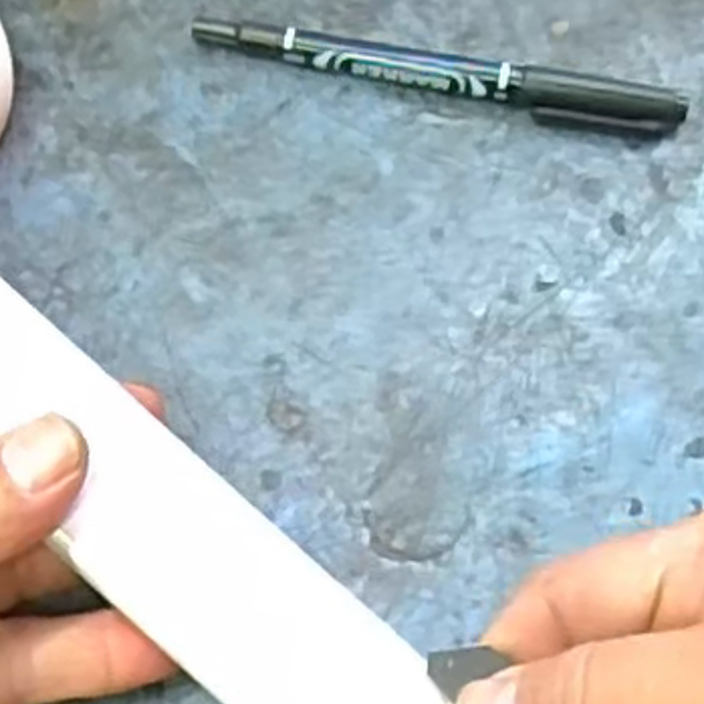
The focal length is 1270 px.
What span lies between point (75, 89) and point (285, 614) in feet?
0.564

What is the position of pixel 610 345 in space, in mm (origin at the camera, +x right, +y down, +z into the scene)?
(66, -1, 330)

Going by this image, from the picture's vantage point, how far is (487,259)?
1.121 ft

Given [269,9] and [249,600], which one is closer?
[249,600]

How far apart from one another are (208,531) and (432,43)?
0.573ft

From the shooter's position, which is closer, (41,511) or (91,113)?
(41,511)

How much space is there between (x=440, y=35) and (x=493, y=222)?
0.209 ft

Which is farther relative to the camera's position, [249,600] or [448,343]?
[448,343]

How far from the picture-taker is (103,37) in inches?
14.54

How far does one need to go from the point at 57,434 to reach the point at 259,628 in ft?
0.197

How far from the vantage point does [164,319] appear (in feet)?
1.082

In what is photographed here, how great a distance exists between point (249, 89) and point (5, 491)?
0.162 meters

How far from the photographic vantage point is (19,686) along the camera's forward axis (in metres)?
0.265

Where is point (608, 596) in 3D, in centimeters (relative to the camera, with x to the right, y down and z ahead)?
(5.2, 5.0, 25.9)

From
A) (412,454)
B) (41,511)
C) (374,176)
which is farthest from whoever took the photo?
(374,176)

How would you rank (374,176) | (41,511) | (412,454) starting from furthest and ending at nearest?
(374,176)
(412,454)
(41,511)

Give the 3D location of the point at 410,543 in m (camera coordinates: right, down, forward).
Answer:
(0.014, 0.046, 0.305)

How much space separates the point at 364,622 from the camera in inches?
10.51

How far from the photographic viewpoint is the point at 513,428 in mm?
319

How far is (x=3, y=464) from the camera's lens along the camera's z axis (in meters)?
0.243

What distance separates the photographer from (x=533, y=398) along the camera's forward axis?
0.322 m

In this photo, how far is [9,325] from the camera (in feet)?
0.882

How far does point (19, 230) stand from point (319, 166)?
0.273 ft
